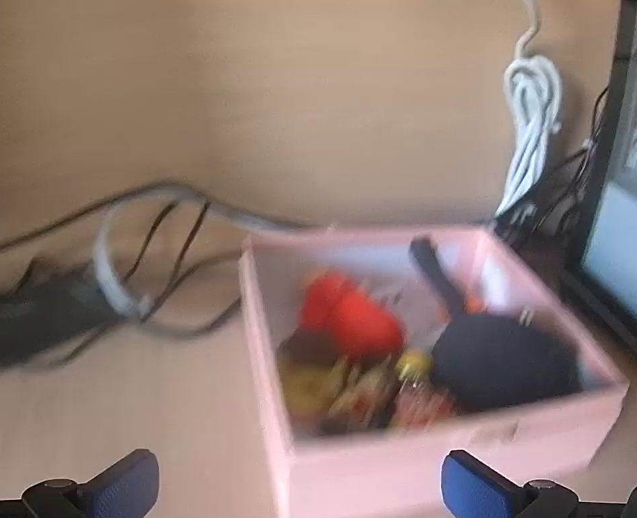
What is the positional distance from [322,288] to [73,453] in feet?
0.637

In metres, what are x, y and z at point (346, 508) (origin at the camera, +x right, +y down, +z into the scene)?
(0.014, 0.118, 0.219)

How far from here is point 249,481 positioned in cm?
25.3

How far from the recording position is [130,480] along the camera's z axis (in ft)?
0.368

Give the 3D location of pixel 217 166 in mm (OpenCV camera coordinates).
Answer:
(-80, -75, 395)

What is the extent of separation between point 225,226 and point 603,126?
336 mm

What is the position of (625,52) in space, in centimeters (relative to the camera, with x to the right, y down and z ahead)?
(24.9, -18.0, 33.2)

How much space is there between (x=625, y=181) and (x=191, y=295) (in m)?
0.377

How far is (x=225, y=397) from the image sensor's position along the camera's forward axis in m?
0.310

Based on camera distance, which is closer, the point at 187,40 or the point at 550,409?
the point at 550,409

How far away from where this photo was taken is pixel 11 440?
0.860 feet

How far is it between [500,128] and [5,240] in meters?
0.448

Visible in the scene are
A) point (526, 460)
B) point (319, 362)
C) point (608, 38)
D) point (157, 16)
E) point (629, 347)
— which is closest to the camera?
point (526, 460)

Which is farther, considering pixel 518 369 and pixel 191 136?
pixel 191 136

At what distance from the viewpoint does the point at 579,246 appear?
16.65 inches

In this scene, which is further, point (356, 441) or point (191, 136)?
point (191, 136)

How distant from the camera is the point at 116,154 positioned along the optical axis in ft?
1.205

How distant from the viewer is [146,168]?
1.245 ft

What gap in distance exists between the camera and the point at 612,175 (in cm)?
37.4

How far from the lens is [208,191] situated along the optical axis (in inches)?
15.77

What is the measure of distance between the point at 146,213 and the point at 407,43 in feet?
0.837

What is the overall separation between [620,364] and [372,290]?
21.7cm

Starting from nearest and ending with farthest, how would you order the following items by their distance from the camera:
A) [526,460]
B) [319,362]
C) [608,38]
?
[526,460], [319,362], [608,38]
